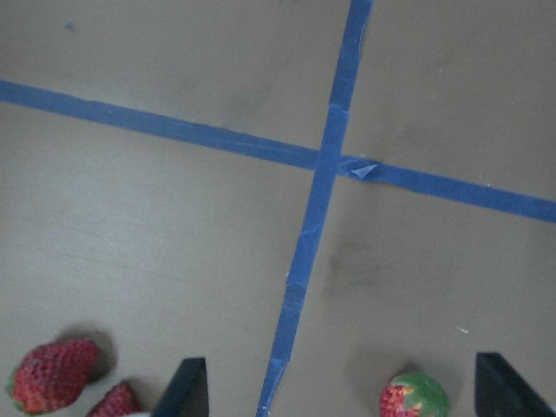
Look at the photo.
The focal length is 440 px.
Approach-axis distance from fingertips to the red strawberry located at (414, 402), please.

Roughly 1.3 inches ahead of the tips.

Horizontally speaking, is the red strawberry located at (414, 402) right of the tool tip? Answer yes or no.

Yes.

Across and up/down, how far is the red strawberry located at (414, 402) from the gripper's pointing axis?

You'd move 1.4 inches to the right and 1.3 inches down.

